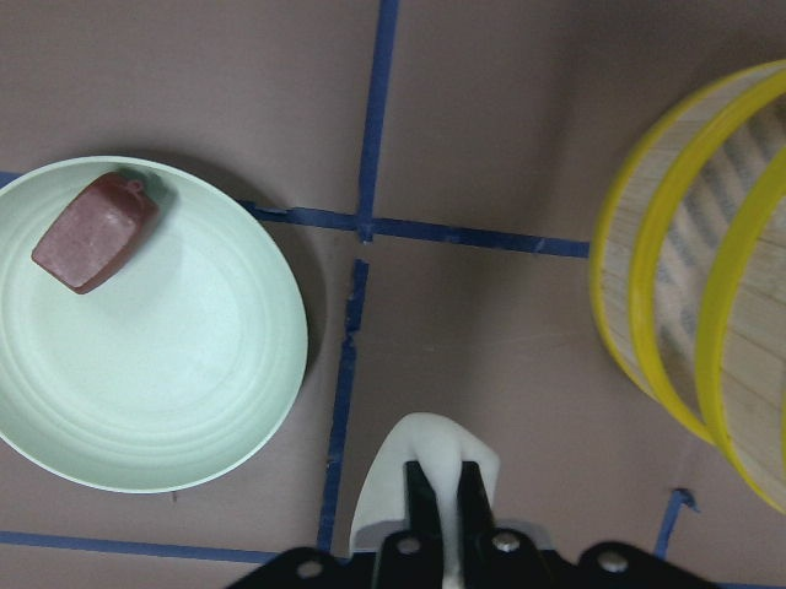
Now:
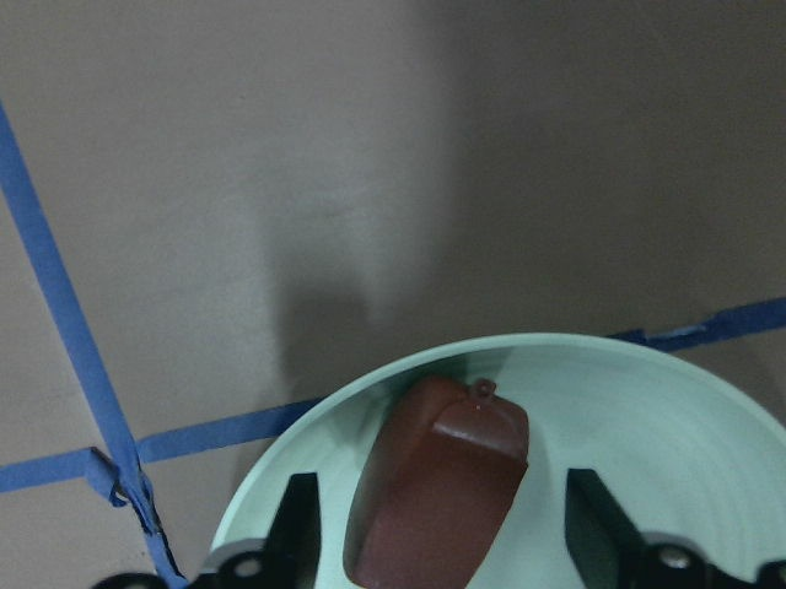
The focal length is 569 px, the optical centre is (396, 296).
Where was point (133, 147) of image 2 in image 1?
out of view
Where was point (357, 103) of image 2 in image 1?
[127, 21]
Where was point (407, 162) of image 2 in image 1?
[146, 63]
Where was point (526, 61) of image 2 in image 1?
[222, 34]
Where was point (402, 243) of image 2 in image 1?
[132, 106]
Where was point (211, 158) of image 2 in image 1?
[36, 19]
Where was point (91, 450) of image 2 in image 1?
out of view
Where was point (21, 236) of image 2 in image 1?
out of view
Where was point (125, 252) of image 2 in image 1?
out of view
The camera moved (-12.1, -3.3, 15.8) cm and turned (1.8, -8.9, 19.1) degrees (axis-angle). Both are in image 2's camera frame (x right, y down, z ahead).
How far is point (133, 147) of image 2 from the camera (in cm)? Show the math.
Match in image 1: out of view, so can't triangulate
Estimated depth ≈ 17.0 cm
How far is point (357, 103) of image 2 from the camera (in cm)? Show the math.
Match in image 1: (127, 21)
Lens distortion: small
Without the rotation = (127, 21) rotated by (-1.8, 8.9, -19.1) degrees = (165, 141)
Disparity in x = 165 - 357 = -192 px
Pixels from centre = 165 - 396 = -231 px
Depth = (focal length · move right - pixels from centre · move ahead) / disparity = (569 · (-12.1) - (-231) · 15.8) / (-192) = (-6884.9 - (-3649.8)) / (-192) = -3235.1 / (-192) = 16.8 cm
